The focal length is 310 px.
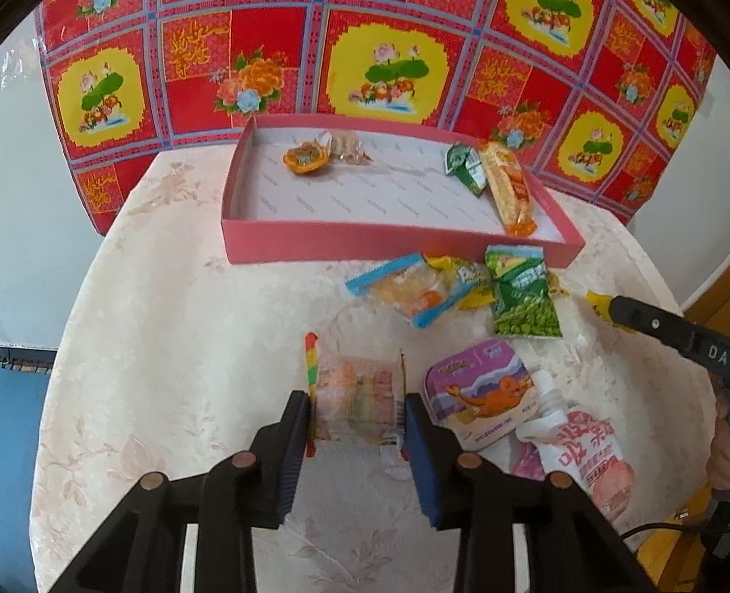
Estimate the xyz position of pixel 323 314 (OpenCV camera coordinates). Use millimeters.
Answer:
(-22, 9, 166)

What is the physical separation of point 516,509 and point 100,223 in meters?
0.47

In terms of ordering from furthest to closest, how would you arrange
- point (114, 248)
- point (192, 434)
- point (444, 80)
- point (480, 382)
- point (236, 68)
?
point (444, 80) → point (236, 68) → point (114, 248) → point (480, 382) → point (192, 434)

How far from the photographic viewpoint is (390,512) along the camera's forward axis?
0.11 m

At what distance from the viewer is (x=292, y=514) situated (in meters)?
0.10

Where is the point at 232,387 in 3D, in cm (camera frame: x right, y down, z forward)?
(-6.1, 4.1, 13.1)

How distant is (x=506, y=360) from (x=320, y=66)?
28.2cm

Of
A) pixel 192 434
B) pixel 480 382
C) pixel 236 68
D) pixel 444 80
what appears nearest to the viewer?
pixel 192 434

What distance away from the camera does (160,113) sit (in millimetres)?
221

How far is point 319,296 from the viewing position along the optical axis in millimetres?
172

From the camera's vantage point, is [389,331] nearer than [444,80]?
Yes

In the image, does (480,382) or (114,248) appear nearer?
(480,382)

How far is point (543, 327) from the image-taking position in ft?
0.57

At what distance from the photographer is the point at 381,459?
4.90 inches

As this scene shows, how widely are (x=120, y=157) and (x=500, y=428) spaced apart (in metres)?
0.41

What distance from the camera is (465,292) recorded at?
17.0 cm

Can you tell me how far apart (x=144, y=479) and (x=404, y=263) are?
167 millimetres

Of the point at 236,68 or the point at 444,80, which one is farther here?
the point at 444,80

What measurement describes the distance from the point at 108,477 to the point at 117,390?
0.147 feet

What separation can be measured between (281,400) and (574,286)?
0.822ft

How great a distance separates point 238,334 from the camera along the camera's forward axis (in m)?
0.15

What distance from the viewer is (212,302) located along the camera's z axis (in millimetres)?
156

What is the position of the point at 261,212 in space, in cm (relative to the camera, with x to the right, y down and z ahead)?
(-7.2, -6.0, 20.5)
